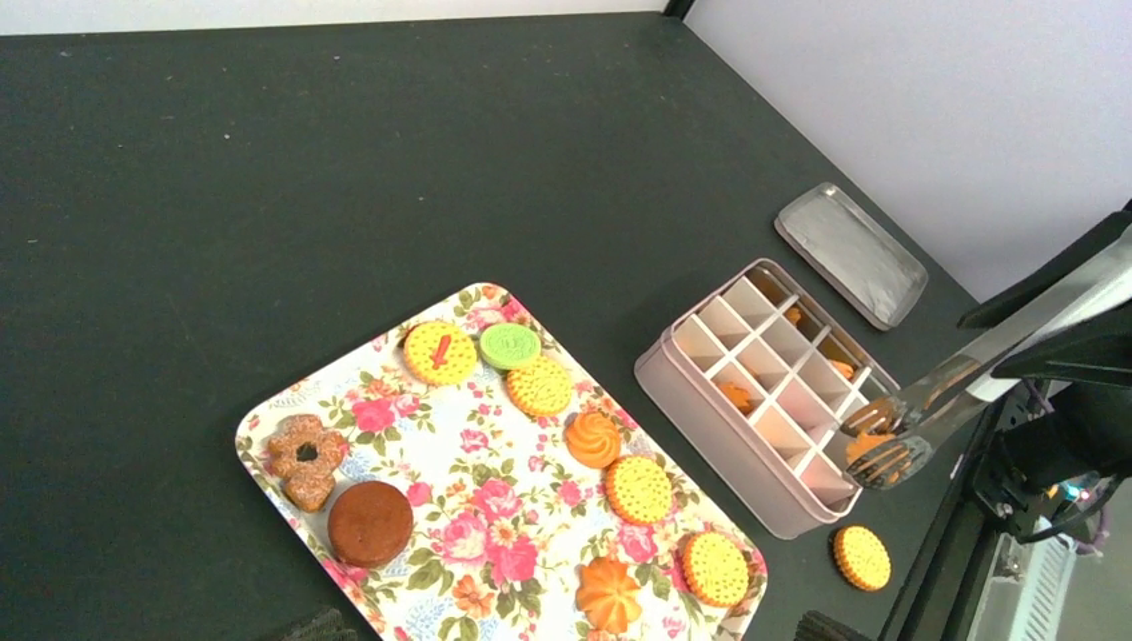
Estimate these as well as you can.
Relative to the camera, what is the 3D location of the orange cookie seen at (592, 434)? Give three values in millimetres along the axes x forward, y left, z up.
[404, -15, -76]
